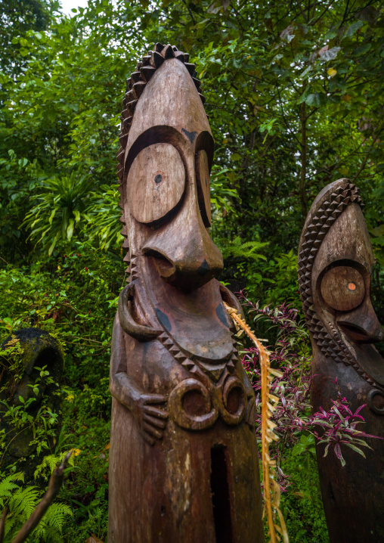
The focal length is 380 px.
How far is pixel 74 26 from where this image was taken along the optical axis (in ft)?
18.0

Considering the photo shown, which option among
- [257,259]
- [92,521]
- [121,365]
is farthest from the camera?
[257,259]

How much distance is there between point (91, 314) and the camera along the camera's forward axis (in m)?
3.33

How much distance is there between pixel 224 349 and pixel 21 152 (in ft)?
18.7

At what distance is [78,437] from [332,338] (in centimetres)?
203

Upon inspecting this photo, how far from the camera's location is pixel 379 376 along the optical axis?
2.17 meters

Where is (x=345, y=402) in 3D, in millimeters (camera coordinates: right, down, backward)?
(859, 732, -2143)

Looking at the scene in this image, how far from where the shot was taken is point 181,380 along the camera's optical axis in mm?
1310

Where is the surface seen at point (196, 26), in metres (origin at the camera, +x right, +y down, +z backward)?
(0.04, -2.12, -3.31)

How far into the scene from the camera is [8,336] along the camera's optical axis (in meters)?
2.51

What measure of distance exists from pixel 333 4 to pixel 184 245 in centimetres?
490

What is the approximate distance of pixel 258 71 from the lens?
3.85m

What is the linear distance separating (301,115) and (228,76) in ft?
2.98

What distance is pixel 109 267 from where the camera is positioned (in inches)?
140

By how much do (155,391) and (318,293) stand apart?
144 cm

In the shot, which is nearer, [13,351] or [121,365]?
[121,365]

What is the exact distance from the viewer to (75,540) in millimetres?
2098

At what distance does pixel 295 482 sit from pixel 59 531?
164 cm

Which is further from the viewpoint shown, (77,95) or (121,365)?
(77,95)

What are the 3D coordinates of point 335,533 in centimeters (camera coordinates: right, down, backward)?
(77, 141, -206)

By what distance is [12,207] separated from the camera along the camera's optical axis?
5.11m

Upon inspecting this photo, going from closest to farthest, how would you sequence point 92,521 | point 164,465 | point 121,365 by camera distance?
1. point 164,465
2. point 121,365
3. point 92,521
